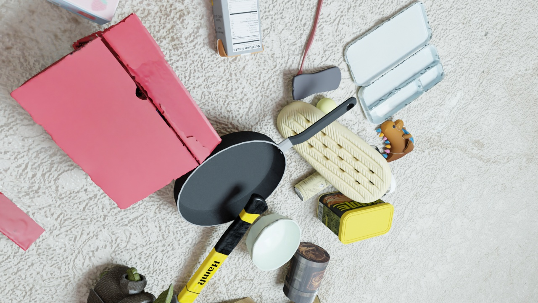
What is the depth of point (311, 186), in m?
0.778
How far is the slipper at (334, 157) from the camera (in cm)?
74.8
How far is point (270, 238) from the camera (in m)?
0.746
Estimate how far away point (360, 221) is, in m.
0.794
